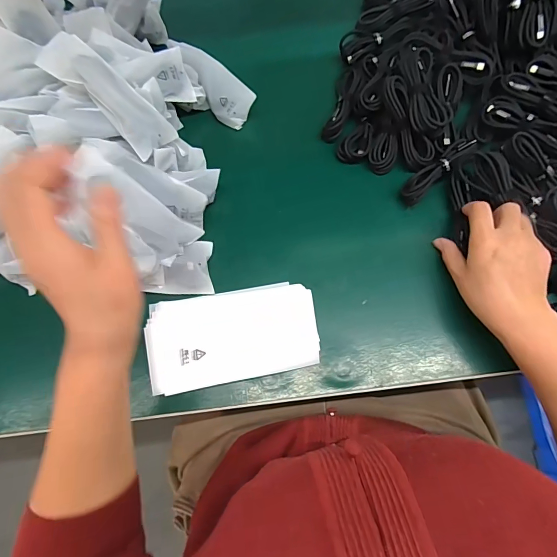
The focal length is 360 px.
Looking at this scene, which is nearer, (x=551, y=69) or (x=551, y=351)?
(x=551, y=351)

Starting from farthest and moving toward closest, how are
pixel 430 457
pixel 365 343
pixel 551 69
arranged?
1. pixel 551 69
2. pixel 365 343
3. pixel 430 457

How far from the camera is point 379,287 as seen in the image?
16.06 inches

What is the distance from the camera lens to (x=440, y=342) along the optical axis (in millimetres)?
385

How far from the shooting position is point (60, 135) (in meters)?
0.379

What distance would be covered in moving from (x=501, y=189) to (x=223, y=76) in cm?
36.0

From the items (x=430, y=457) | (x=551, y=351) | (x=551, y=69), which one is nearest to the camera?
(x=430, y=457)

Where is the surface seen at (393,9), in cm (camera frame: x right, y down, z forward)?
(16.0, -37.3, 49.7)

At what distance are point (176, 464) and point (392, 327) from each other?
0.342m

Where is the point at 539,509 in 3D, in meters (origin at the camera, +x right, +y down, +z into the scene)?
(0.142, 0.126, 0.194)

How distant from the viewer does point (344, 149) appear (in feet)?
1.459

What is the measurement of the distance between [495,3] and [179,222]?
478mm

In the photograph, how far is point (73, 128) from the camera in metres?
0.384

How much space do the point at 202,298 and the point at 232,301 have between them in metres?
0.034

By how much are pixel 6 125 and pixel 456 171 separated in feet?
1.658

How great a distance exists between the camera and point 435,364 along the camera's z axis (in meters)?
0.376

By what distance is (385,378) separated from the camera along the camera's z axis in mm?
374

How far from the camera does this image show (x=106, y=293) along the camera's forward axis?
0.227m

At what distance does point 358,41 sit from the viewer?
48.6 cm

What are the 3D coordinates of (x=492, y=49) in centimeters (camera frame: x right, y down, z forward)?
(27.5, -29.4, 45.9)

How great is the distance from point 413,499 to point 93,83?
46.8cm

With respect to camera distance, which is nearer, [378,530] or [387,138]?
[378,530]

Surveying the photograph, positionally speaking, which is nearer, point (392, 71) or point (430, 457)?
point (430, 457)
